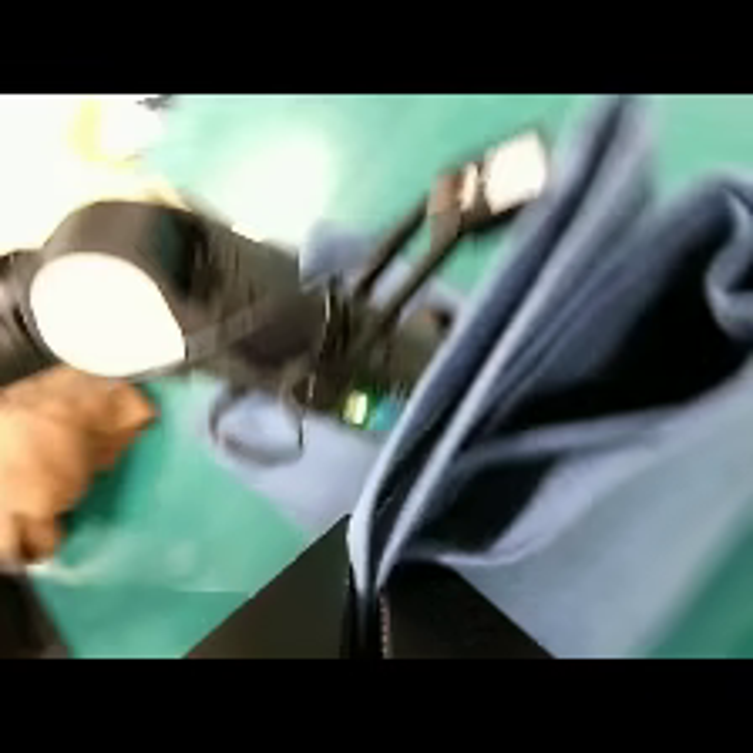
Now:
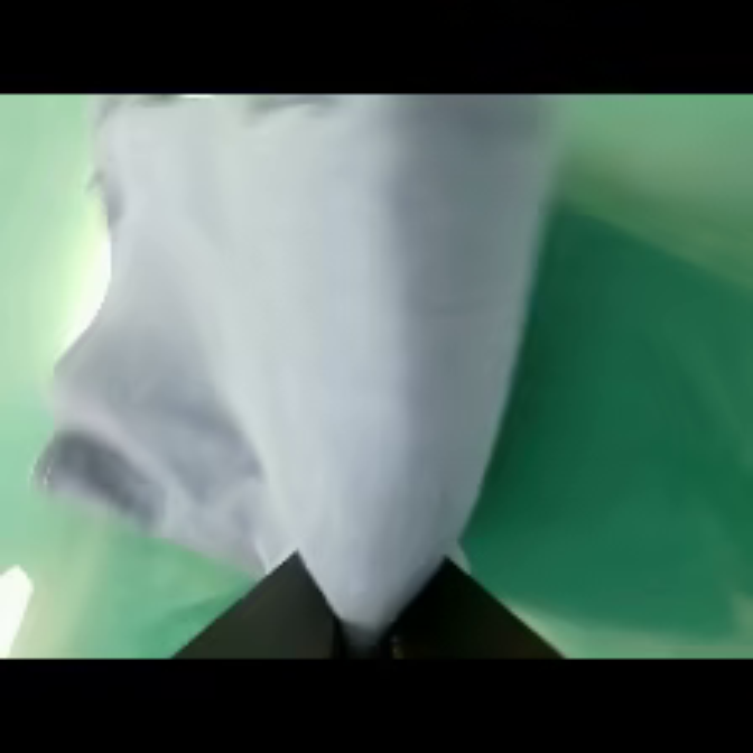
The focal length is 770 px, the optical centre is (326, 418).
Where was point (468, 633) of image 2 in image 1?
on the gripper
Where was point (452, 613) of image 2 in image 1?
on the gripper
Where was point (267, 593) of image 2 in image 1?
on the gripper
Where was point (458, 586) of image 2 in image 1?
on the gripper
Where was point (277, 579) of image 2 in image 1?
on the gripper
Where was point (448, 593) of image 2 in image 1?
on the gripper
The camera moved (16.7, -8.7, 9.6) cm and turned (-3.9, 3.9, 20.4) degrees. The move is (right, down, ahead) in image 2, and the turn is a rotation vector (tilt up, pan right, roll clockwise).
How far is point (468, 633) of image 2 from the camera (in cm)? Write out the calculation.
Same point in image 1: it moves with the camera, so can't triangulate
Depth ≈ 13.2 cm
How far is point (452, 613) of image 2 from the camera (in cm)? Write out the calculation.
Same point in image 1: it moves with the camera, so can't triangulate
Depth ≈ 14.0 cm
